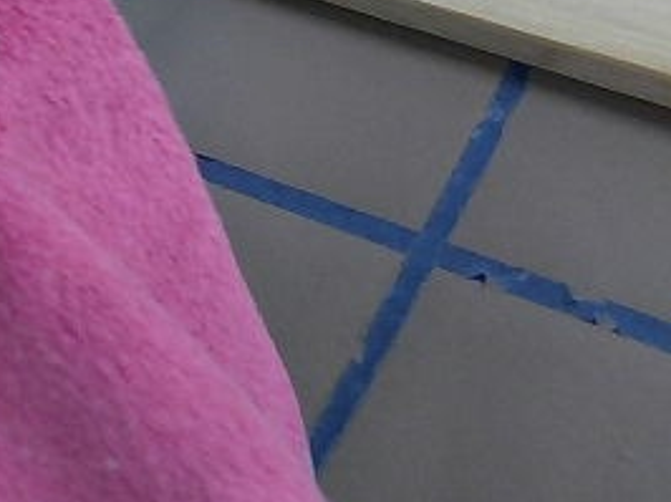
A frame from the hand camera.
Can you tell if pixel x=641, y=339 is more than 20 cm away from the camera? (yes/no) Yes
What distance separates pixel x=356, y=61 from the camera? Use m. Somewhere near 0.446 m.
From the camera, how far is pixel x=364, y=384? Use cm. The camera is 37.2 cm from pixel x=364, y=384.
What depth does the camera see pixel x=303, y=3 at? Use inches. Around 18.4 in.
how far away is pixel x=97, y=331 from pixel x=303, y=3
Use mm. Around 298 mm.
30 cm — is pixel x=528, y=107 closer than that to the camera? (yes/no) No
